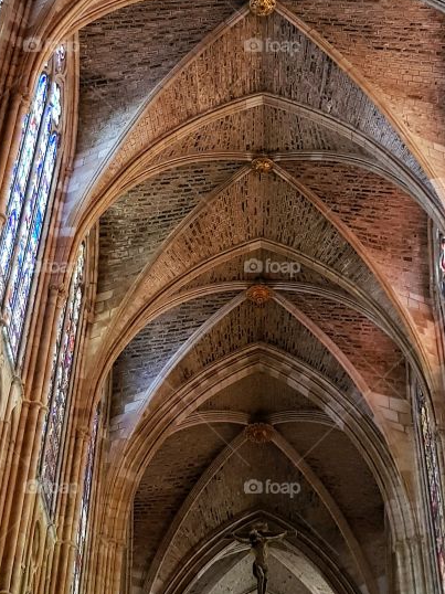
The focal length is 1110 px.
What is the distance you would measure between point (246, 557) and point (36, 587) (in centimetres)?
1782

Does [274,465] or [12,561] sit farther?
[274,465]

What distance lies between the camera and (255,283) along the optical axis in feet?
90.2

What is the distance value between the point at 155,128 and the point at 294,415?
12560 millimetres

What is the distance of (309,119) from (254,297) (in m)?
6.20

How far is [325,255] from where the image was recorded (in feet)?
86.0

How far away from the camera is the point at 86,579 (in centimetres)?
2535

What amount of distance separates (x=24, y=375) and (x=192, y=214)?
807cm

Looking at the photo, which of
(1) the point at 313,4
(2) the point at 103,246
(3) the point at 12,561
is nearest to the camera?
(3) the point at 12,561

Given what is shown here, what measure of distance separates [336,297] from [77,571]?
8594 mm

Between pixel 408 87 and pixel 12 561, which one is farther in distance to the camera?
pixel 408 87

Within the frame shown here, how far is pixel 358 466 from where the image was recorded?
32665 millimetres

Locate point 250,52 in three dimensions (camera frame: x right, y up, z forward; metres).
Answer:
(0.55, 4.85, 21.78)

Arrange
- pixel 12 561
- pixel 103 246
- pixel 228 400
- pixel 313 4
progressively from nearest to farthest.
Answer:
pixel 12 561 < pixel 313 4 < pixel 103 246 < pixel 228 400

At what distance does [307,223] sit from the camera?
84.3 ft

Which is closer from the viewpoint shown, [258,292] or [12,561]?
[12,561]

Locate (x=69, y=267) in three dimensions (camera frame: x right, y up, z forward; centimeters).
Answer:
(-268, 53, 1963)

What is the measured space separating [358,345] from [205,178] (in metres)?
6.42

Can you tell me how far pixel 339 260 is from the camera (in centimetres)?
2612

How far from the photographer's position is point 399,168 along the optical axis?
72.1 feet

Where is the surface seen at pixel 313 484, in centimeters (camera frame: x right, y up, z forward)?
(268, -547, 3334)

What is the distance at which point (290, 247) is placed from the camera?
26.4 metres

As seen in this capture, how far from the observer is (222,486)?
3434 cm
